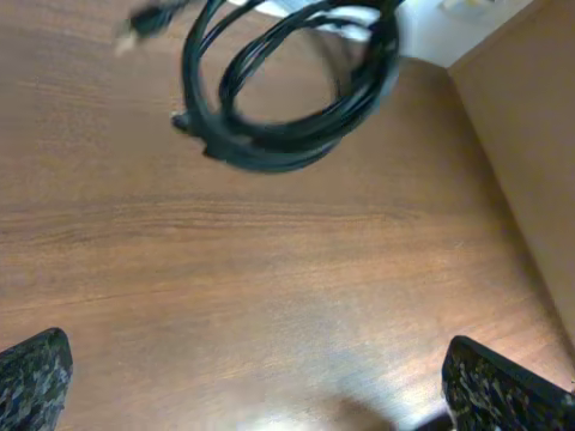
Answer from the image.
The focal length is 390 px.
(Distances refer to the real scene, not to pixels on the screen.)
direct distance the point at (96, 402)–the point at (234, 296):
18.0 cm.
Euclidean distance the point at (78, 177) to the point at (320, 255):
33.2 cm.
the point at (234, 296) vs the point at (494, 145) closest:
The point at (234, 296).
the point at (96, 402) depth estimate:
34.7 cm.
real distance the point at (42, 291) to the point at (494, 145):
102.0 cm.
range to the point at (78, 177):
41.3 cm.
